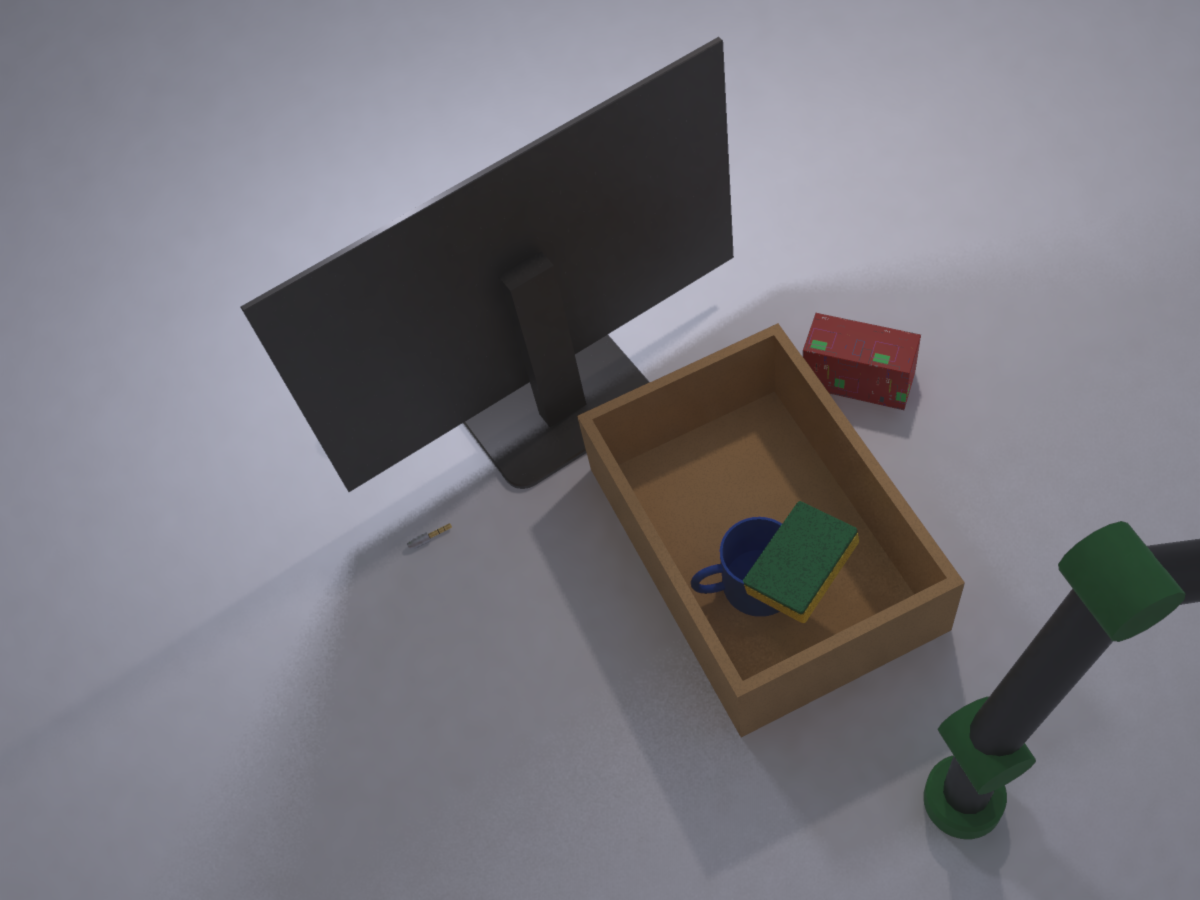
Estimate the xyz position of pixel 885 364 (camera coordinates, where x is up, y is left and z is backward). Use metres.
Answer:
(0.100, -0.333, -1.480)

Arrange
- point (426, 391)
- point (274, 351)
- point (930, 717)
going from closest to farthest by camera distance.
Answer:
1. point (274, 351)
2. point (930, 717)
3. point (426, 391)

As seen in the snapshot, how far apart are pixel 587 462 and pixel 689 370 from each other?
0.184m

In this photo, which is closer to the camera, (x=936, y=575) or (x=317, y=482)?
(x=936, y=575)

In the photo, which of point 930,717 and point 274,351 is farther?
point 930,717

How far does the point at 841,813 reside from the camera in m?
1.294

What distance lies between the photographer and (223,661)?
1470 millimetres

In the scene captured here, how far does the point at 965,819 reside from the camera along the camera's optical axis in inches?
48.92

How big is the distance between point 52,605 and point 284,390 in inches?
15.24

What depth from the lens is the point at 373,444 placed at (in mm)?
1440

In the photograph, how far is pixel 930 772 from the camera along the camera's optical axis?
1.274 metres

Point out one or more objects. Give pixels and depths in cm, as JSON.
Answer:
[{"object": "plug", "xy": [426, 537], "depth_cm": 151.1}, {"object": "box", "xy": [862, 360], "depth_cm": 148.7}]

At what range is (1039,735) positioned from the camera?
131.1 cm

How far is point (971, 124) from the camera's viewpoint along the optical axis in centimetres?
176.5

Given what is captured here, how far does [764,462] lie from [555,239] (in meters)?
0.375

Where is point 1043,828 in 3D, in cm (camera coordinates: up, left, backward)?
(-37.7, -44.1, -126.3)

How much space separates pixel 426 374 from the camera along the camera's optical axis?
1.406m

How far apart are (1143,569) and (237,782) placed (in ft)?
3.173
